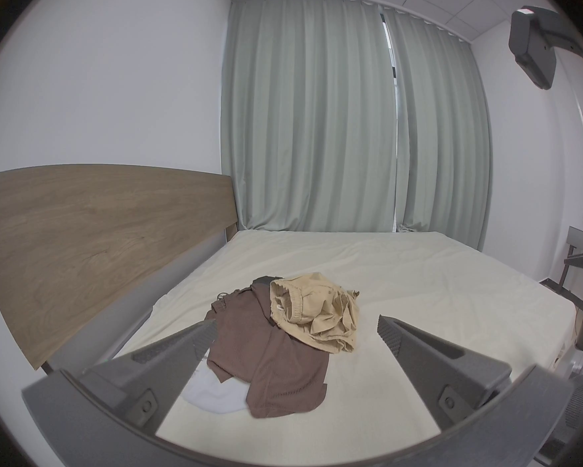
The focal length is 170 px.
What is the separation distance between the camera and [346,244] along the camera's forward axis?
114.0cm

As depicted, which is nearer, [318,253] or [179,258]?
[179,258]

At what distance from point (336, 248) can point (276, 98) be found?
50.09 inches

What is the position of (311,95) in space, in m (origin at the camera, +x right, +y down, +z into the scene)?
(0.156, -1.129, 1.177)

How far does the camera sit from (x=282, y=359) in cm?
31.5

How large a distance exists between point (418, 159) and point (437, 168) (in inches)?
11.85

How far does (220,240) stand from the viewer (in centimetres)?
130.6

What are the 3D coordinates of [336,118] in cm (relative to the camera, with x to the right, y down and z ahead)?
(37.2, -95.1, 124.5)

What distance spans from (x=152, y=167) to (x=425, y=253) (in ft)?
4.962

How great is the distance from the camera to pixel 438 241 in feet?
3.859

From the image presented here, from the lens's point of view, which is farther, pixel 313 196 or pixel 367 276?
pixel 313 196

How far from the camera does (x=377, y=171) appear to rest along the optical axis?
1349 millimetres

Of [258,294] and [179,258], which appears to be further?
[179,258]

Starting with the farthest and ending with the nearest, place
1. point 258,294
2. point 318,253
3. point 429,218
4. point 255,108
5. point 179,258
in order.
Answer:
point 429,218 → point 255,108 → point 318,253 → point 179,258 → point 258,294

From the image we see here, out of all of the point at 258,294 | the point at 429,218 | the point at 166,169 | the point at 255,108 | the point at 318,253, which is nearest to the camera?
the point at 258,294

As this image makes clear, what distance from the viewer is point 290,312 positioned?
0.422 m

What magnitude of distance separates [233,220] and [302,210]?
59.0cm

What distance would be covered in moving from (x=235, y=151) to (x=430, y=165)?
1741mm

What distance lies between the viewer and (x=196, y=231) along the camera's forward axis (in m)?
0.848

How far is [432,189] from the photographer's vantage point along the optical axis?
1.330 meters

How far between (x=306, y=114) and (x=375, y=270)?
1.246 metres

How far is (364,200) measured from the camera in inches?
55.46

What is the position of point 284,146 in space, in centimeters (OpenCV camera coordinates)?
(-5.6, -70.9, 131.9)
